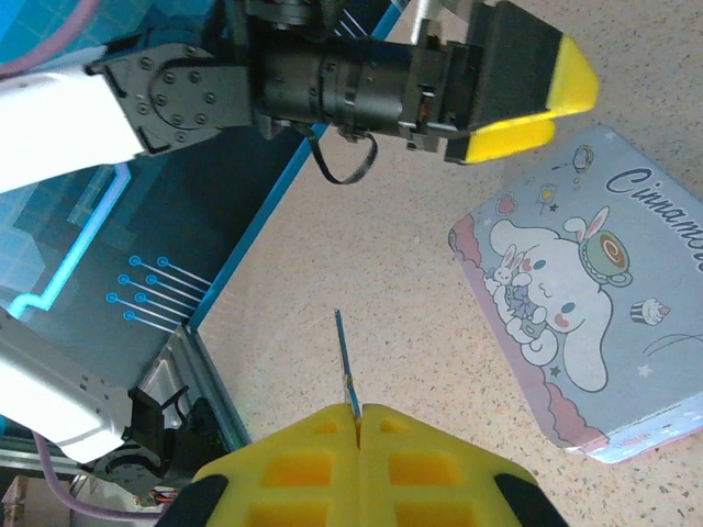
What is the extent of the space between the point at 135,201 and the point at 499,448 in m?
0.634

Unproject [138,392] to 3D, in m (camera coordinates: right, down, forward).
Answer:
(-0.235, 0.137, 0.468)

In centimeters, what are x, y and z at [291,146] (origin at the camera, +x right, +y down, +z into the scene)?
(-11.3, -22.2, 78.6)

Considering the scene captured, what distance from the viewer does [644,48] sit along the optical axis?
370mm

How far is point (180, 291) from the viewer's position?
76.8 cm

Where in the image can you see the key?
(344, 351)

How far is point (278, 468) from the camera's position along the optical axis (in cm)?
7.2

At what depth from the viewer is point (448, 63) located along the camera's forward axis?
0.216 metres

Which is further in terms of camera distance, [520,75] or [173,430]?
[173,430]

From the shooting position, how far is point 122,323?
732mm

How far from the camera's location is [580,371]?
22.4 centimetres

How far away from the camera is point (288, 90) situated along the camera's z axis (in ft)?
0.872

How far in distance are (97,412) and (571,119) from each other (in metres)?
0.516

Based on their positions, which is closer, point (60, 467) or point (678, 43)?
point (678, 43)

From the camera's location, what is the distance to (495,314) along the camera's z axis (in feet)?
0.893

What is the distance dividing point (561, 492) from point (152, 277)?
677 mm

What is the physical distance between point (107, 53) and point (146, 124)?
0.044m
